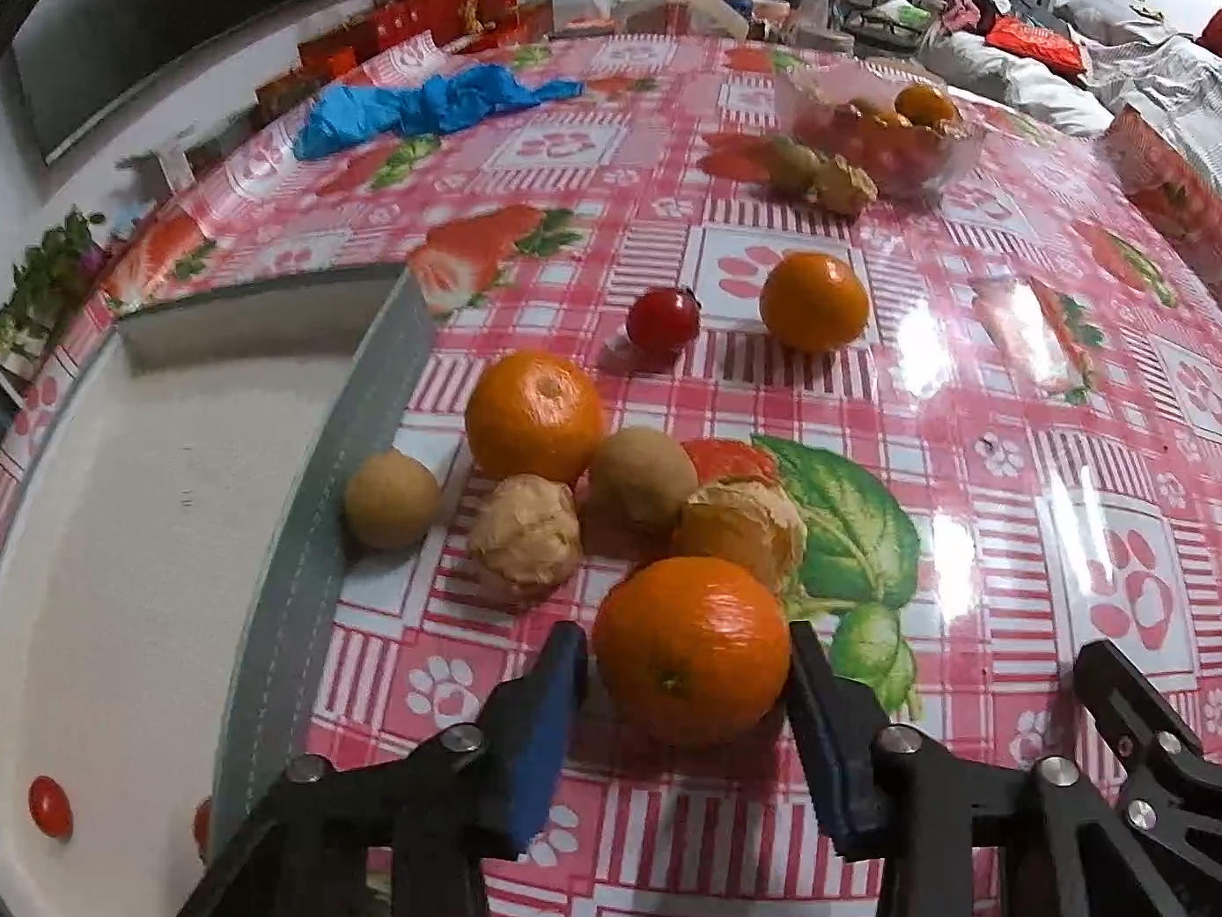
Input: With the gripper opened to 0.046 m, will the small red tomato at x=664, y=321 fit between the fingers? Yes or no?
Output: Yes
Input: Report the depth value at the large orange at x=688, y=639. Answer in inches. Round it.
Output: Roughly 4 in
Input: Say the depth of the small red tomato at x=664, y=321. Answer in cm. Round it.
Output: Roughly 16 cm
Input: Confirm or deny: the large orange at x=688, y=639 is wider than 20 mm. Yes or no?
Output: Yes
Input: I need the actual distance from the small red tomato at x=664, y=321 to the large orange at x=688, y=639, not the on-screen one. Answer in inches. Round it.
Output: Roughly 4 in
